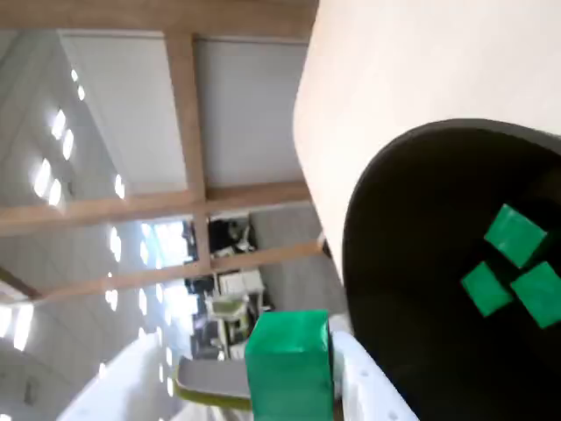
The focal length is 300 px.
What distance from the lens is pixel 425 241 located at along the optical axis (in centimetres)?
16.8

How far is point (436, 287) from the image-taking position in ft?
0.596

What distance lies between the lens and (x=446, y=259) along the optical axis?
17.5 cm

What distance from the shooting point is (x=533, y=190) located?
143mm
